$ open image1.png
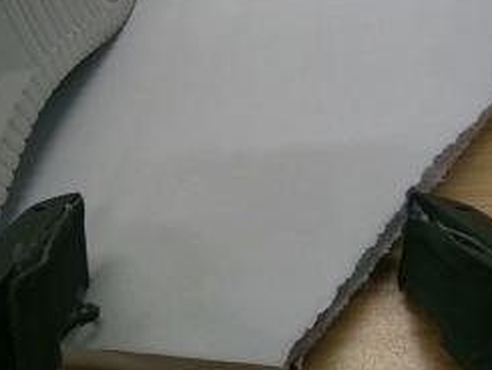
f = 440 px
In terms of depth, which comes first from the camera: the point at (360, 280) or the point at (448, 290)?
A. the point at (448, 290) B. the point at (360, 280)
A.
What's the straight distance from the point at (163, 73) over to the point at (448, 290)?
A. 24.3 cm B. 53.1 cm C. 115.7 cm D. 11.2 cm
D.
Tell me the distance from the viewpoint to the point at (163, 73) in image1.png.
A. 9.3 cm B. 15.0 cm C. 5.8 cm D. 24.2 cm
B.
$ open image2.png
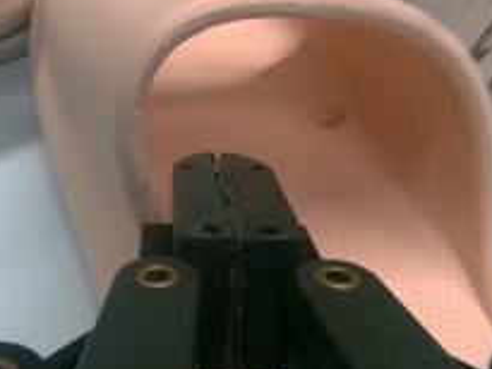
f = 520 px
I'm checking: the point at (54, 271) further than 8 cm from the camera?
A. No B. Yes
B.
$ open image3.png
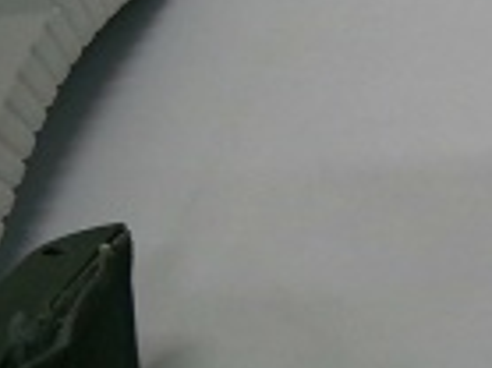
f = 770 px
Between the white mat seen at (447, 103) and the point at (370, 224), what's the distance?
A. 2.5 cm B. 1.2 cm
A.
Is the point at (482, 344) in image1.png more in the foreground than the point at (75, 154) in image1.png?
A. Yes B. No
A.
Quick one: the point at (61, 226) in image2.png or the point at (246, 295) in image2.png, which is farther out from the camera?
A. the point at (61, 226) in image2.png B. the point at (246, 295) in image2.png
A.
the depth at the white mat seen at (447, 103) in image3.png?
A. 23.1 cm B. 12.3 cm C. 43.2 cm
B.
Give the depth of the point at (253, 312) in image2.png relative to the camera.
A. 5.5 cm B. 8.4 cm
B.
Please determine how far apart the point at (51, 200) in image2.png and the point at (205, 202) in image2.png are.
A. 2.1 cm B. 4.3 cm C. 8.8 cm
C.
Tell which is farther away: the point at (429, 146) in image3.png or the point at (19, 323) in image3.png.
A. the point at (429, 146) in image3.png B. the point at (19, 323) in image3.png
A.
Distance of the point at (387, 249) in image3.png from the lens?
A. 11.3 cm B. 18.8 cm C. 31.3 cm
A.
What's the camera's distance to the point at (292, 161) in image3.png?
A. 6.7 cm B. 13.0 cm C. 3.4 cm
B.
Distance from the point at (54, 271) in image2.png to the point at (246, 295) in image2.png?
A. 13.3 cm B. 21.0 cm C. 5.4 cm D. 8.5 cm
D.
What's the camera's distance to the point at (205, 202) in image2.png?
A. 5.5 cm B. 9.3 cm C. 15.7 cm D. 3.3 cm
B.
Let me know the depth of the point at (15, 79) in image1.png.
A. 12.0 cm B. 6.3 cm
A.
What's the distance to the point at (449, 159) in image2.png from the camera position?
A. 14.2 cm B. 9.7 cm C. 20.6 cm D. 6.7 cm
A.
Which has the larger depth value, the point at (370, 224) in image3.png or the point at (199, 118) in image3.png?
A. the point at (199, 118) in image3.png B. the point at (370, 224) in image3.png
A.
